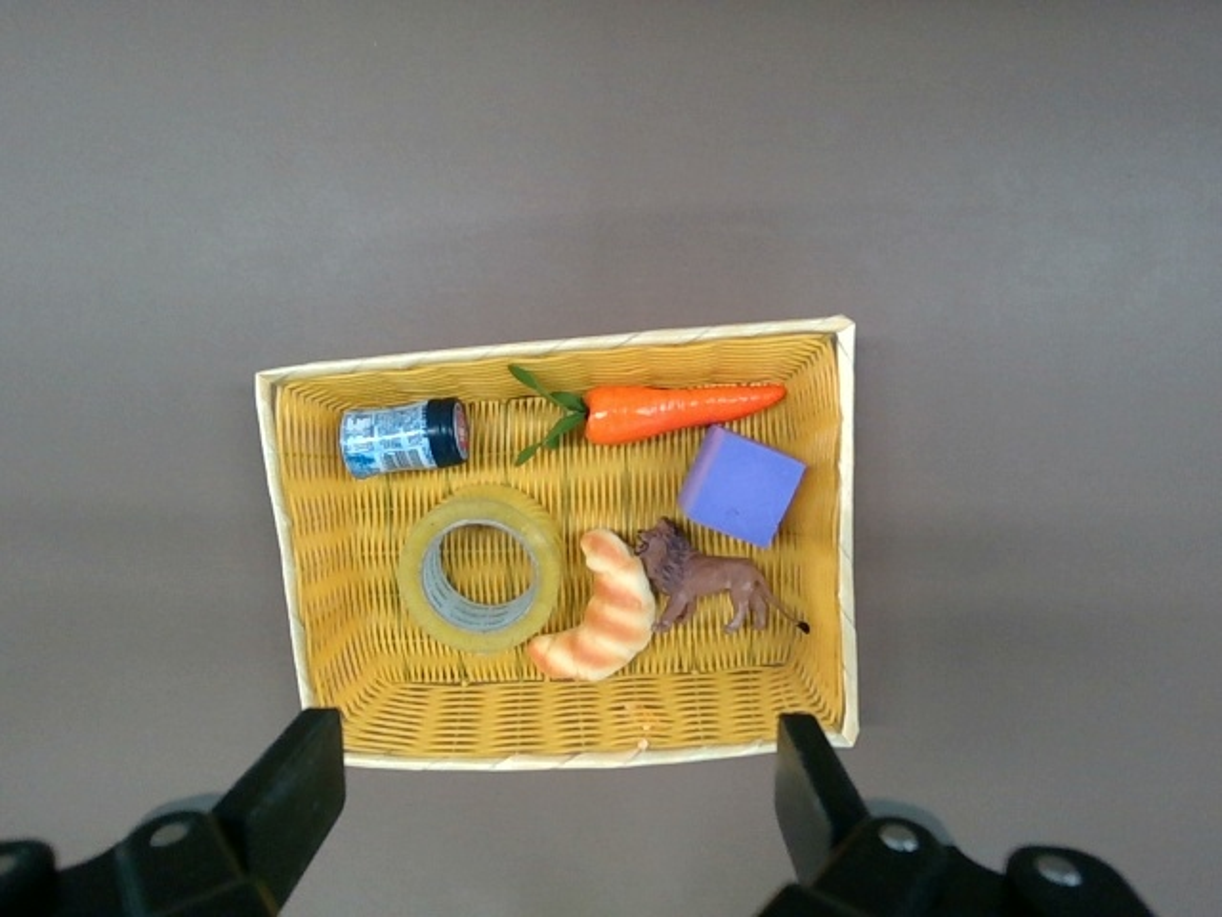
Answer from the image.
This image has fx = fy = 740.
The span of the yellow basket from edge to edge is 38 cm.
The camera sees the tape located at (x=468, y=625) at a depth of 52 cm.
